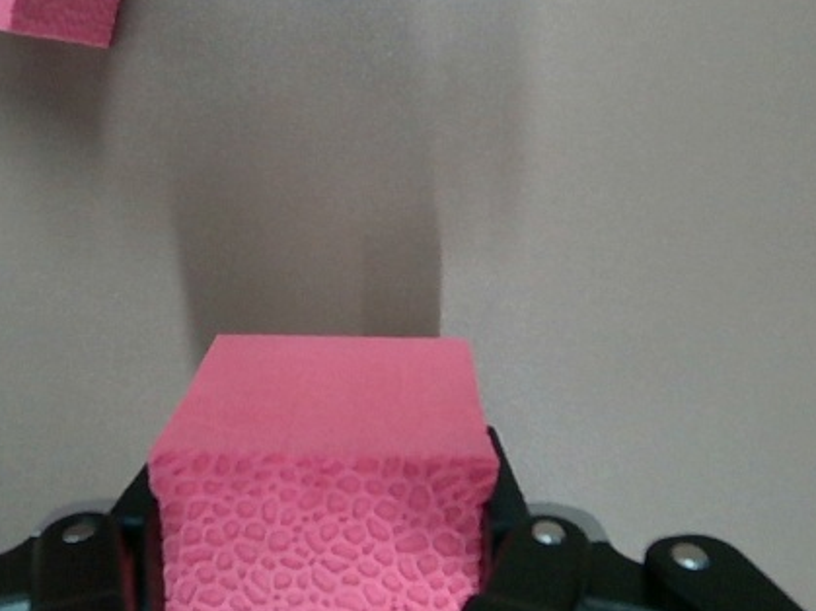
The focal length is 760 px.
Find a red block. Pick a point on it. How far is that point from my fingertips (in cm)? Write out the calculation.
Where the fingertips would meet: pixel (332, 490), depth ≈ 16.4 cm
Red block: pixel (322, 510), depth ≈ 12.2 cm
Ahead = object depth − fingertip depth = 12.2 − 16.4 = -4.2 cm
Right of the fingertips ≈ 0.1 cm
Down from the fingertips ≈ -1.3 cm
Straight-line distance = √(ahead² + right² + down²) = √((-4.2)² + 0.1² + (-1.3)²) = 4.4 cm
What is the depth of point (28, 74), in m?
0.194
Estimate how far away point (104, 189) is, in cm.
19.9
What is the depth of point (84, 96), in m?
0.195
